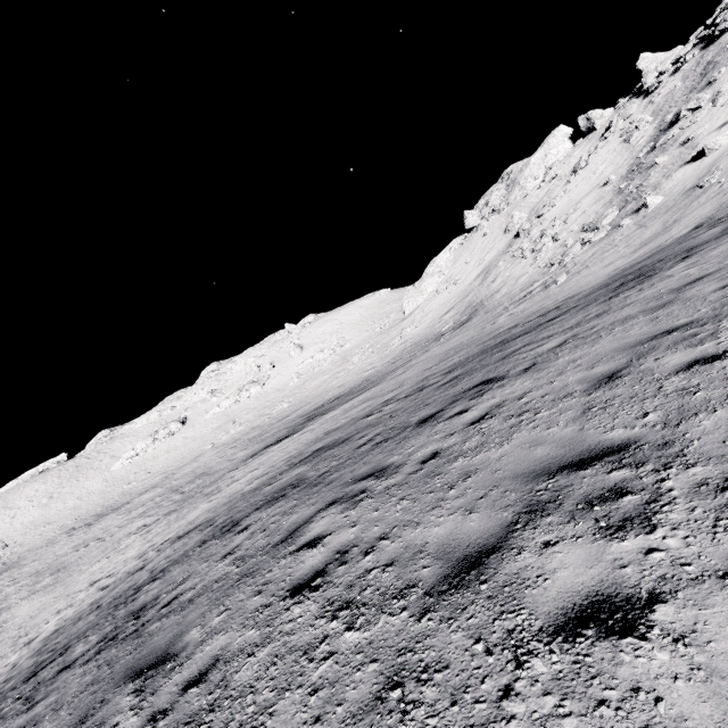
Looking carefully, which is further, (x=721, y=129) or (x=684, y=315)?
(x=721, y=129)

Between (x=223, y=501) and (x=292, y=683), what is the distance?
47.2 feet

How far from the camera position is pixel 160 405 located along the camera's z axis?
79.8m

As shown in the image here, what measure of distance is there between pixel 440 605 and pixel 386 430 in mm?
7336

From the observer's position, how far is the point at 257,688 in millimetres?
3176

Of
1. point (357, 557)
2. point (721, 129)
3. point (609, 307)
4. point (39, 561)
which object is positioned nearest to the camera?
point (357, 557)

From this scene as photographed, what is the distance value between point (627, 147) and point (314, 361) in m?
48.3

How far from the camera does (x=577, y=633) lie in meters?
2.17

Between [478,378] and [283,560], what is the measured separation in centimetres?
723

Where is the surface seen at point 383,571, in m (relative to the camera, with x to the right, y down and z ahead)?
(0.21, 2.16, 3.79)

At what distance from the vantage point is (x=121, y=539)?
28156mm

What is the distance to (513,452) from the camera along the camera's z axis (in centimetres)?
488

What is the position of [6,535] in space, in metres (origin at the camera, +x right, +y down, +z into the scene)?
(-48.65, 23.28, 49.50)

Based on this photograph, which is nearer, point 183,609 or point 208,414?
point 183,609

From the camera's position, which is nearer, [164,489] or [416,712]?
[416,712]

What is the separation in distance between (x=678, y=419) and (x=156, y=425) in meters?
79.3

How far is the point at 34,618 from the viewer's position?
2208 cm

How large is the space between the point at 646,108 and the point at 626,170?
880 cm

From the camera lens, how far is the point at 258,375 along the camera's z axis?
6988 centimetres

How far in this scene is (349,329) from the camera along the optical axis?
224 ft

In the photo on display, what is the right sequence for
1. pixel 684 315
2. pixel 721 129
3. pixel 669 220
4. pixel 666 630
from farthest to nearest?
pixel 721 129 > pixel 669 220 > pixel 684 315 > pixel 666 630

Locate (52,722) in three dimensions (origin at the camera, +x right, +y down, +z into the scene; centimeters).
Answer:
(-414, 478, 485)

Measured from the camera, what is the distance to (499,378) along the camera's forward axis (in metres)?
9.16
